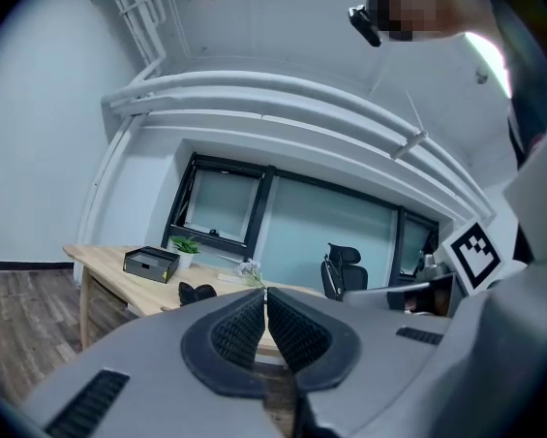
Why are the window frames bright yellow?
They aren't; the frames are dark, nearly black.
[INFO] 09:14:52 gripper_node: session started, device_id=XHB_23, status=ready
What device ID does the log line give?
XHB_23
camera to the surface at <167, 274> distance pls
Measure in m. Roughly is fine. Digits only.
0.5
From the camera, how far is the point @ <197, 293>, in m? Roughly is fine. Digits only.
0.5
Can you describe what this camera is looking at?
The view is a tilted, wide-angle look at a white-walled room with pipes running above dark-framed windows. A light wooden table holds a dark box, a potted plant and a small black object, with a black office chair nearby. The grey and black gripper fills the bottom of the picture, and a black-and-white square marker is on the right.
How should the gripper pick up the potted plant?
Grip the pot gently around its sides and keep it upright, without squeezing the leaves.
